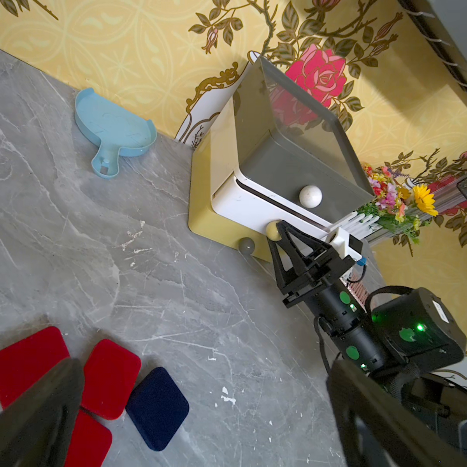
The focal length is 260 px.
**Question:** Dragging the red box near (22,360) to the left in the image: away from the centre or toward the centre?
**Answer:** Away from the centre

**Question:** If a tool sits on the left side of the olive knob in the camera's view and pushes it sideways, will the olive knob move away from the gripper?
**Answer:** Yes

